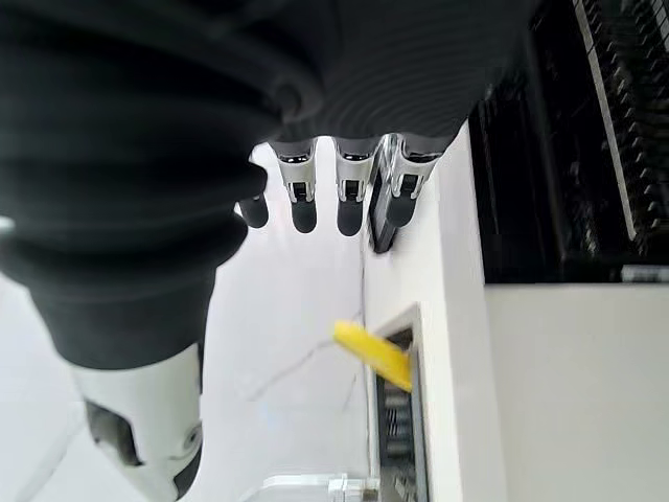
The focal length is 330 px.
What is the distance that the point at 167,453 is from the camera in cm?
8.2

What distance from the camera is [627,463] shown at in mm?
306

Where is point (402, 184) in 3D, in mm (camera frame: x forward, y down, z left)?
(157, -40, -39)

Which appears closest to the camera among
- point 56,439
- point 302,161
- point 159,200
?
point 159,200

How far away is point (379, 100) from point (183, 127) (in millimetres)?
48

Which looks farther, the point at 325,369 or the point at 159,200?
the point at 325,369

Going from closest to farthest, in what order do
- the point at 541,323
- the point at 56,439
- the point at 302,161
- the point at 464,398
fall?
the point at 302,161, the point at 464,398, the point at 541,323, the point at 56,439

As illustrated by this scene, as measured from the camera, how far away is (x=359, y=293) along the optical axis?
2.767ft

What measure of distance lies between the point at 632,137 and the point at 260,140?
1.752 feet

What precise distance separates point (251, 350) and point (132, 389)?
77.6 centimetres

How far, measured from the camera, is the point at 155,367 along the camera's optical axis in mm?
66

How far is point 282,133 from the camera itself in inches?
3.11

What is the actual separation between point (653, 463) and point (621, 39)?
20.46 inches

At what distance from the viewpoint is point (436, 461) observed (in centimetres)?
30.0

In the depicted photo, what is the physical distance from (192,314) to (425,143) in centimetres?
9.0

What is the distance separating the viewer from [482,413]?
0.915ft

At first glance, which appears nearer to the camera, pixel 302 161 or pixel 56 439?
pixel 302 161

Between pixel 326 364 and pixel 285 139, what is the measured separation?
0.761 m

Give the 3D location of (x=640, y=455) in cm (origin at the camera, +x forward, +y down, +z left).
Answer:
(30.8, 17.9, -30.5)

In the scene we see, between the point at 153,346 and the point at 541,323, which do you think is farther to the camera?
the point at 541,323

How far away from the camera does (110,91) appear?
1.57 inches

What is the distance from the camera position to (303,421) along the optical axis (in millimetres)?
768

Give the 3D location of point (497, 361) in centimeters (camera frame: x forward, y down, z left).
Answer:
(32.9, 9.3, -17.6)
